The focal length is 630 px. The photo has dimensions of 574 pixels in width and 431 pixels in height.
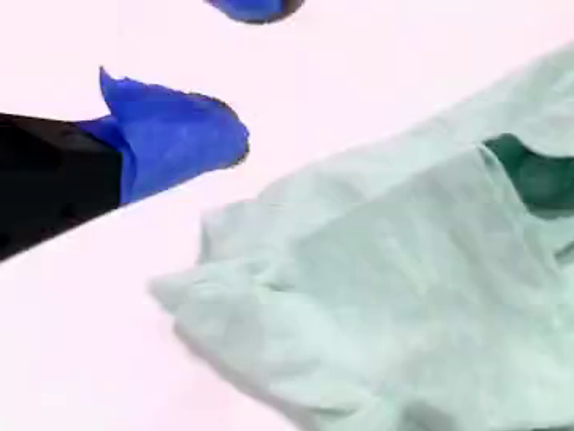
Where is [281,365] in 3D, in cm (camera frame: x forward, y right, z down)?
(22.0, -0.2, 5.1)

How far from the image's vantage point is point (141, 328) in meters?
0.286

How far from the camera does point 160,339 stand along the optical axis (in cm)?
27.6

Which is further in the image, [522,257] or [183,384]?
[183,384]

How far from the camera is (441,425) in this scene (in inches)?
7.11

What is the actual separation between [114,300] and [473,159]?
0.644 ft

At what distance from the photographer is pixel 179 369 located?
26.2 centimetres

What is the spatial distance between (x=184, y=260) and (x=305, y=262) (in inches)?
3.36

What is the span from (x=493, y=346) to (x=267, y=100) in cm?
16.9

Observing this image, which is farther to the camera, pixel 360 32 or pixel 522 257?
pixel 360 32

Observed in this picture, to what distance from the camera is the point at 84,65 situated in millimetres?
446

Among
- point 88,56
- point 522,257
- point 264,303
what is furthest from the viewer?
point 88,56

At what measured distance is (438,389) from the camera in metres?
0.183

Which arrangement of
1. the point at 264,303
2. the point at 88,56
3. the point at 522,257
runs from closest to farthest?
the point at 522,257
the point at 264,303
the point at 88,56

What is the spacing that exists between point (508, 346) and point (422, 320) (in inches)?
1.05

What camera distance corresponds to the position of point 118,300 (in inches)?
12.02

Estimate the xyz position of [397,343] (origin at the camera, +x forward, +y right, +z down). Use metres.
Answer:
(0.197, 0.034, 0.039)

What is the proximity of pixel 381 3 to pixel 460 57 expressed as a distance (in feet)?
0.197

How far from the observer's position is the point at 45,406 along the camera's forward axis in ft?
1.002

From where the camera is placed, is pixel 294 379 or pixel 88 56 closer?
pixel 294 379

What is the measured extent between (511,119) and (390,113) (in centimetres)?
5.9

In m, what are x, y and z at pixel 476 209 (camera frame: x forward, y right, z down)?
(0.180, 0.054, -0.002)

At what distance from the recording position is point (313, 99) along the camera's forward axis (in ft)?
0.930
